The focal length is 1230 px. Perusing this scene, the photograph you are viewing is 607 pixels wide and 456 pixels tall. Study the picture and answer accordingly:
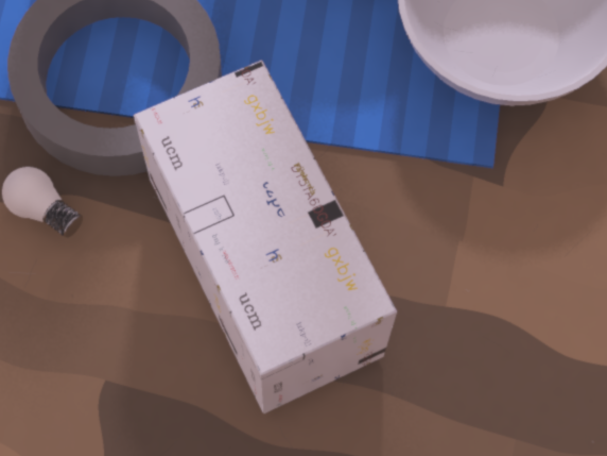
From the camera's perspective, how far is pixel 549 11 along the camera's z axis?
649 mm

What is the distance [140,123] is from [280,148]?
6.3 cm

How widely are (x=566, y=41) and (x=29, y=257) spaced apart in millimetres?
295

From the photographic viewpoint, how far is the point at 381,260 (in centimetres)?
60.5

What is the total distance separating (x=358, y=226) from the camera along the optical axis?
0.611 m

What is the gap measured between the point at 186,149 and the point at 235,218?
0.039m

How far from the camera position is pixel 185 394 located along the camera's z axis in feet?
1.901

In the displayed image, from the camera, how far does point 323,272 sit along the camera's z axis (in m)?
0.521

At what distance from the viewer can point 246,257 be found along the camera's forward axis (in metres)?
0.522

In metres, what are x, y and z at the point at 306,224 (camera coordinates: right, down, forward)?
(0.001, -0.001, 0.528)

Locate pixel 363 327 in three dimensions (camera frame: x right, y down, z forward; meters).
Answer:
(0.025, 0.042, 0.514)

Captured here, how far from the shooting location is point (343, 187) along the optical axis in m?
0.619

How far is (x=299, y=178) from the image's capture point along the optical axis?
536 millimetres
